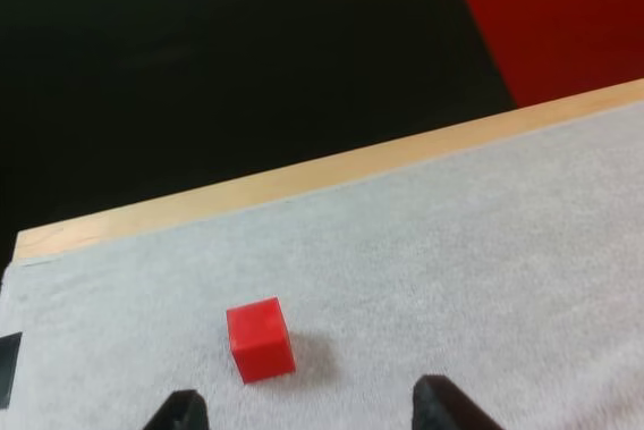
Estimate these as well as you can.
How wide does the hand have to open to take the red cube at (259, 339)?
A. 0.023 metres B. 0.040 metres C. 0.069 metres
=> B. 0.040 metres
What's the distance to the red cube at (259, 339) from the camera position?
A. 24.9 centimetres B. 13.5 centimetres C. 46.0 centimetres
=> C. 46.0 centimetres
